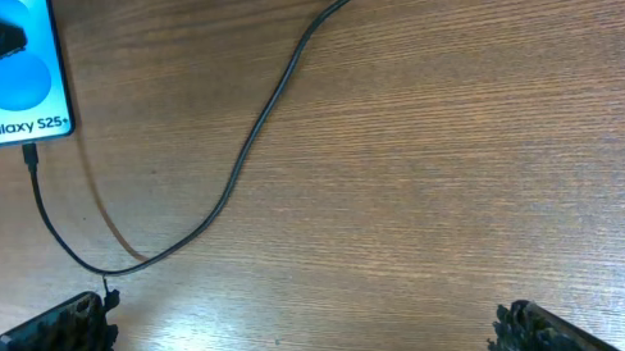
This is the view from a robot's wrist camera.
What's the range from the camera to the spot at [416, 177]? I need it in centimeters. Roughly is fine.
26 centimeters or so.

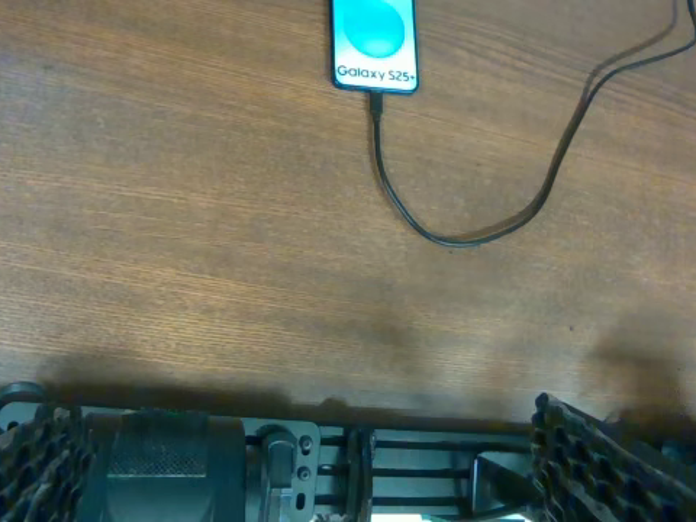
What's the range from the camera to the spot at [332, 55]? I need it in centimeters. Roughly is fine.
39 centimeters or so.

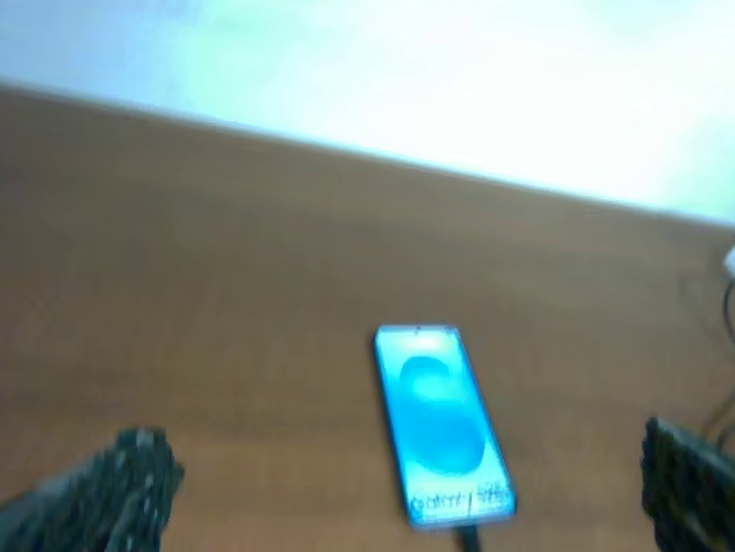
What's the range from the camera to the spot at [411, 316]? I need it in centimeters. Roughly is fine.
44 centimeters or so.

